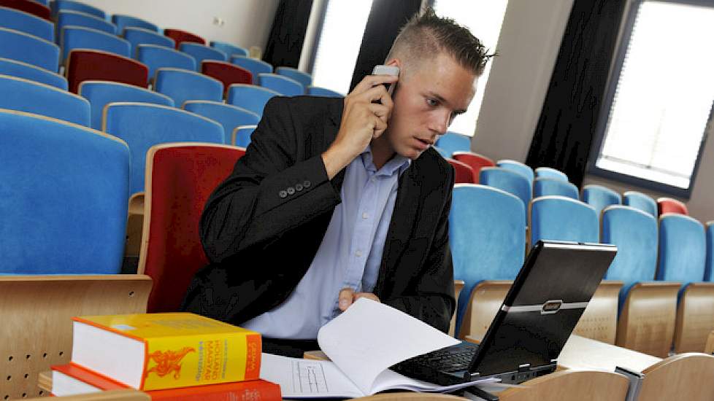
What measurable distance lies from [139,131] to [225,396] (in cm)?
232

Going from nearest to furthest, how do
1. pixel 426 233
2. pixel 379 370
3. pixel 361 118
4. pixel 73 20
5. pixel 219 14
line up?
pixel 379 370
pixel 361 118
pixel 426 233
pixel 73 20
pixel 219 14

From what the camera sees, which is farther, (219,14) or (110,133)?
(219,14)

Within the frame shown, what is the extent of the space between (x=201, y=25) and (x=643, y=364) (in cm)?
1140

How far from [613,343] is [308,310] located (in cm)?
219

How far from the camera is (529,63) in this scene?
31.9 feet

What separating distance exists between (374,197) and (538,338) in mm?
613

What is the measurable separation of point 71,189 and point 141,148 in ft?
4.04

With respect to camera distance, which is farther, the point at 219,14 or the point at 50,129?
the point at 219,14

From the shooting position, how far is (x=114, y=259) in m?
2.21

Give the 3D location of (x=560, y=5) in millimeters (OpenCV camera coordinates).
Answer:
(2479, -2381, 9508)

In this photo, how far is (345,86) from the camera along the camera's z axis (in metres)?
13.1

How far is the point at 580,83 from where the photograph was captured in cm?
928

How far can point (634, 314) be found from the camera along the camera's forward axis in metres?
3.86

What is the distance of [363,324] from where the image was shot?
1.63m

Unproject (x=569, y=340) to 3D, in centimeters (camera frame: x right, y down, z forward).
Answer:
(69, 46, 253)

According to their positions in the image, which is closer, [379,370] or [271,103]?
[379,370]

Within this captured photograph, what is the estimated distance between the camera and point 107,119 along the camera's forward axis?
126 inches

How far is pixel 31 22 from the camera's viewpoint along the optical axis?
619cm

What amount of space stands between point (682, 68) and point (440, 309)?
7.94m

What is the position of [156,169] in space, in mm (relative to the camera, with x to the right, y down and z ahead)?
(-569, -88, 2215)

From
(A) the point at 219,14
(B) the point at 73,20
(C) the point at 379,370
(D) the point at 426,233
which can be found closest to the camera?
(C) the point at 379,370

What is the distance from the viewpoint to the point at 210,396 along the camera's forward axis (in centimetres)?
116
